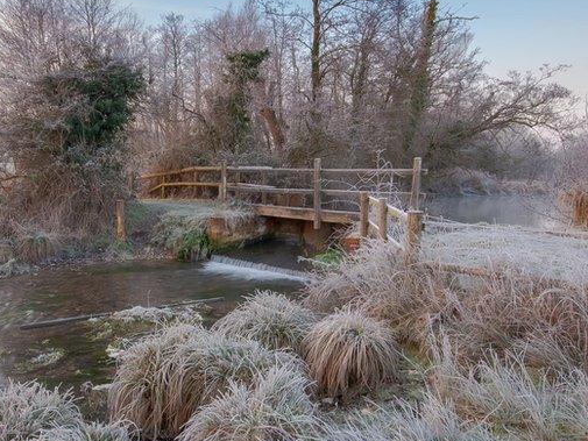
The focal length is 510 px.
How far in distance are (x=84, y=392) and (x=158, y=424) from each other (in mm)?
1208

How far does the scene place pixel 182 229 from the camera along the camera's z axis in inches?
458

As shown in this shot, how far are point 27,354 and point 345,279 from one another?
154 inches

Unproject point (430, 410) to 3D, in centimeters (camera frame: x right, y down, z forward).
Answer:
(85, 121, 346)

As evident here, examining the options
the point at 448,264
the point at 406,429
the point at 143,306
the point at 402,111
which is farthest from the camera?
the point at 402,111

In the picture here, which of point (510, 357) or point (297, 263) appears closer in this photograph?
point (510, 357)

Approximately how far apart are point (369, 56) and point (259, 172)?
548 cm

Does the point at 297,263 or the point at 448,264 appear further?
the point at 297,263

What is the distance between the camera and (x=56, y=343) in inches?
238

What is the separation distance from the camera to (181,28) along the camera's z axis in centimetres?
2134

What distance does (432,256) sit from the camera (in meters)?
5.85

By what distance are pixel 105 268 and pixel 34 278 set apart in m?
1.46

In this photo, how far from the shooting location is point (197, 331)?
456 centimetres

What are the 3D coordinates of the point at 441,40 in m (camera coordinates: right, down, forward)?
(4.78, -5.98, 17.64)

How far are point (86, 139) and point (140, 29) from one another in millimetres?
12329

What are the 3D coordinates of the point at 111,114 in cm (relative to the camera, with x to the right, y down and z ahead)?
(-437, -253, 1173)

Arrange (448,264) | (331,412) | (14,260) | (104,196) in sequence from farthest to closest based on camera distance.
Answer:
(104,196)
(14,260)
(448,264)
(331,412)

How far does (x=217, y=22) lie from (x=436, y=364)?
60.2 feet

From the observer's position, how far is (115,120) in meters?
11.8

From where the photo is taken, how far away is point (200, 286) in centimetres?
910

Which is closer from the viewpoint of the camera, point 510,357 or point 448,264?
point 510,357

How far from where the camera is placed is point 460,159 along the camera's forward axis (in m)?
19.2

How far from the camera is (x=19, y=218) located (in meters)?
10.9
